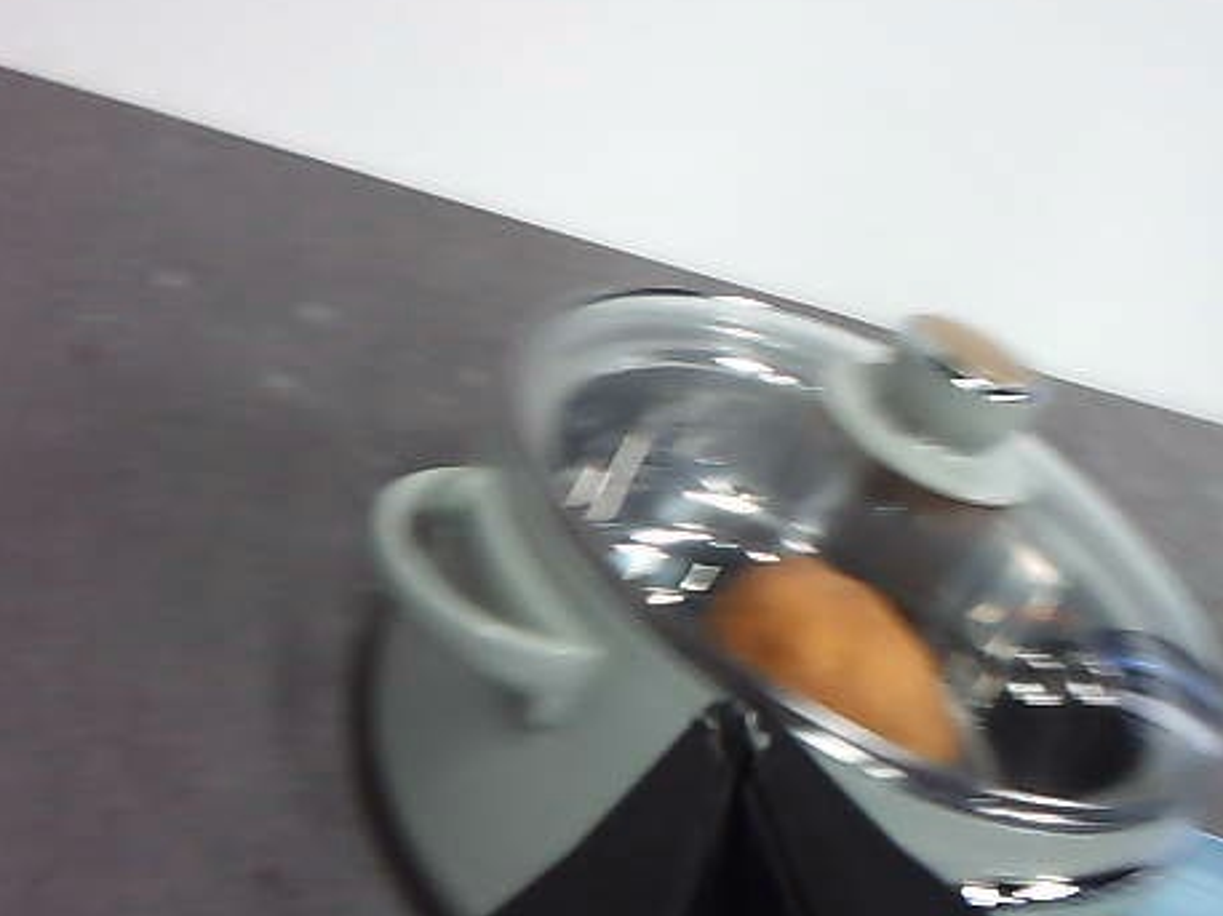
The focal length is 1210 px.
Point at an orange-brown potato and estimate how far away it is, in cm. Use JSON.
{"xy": [837, 650], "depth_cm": 35.9}
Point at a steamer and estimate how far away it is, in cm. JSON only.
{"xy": [506, 738], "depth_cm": 29.5}
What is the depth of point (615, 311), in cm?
40.1
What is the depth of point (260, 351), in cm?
55.3
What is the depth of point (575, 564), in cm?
28.3
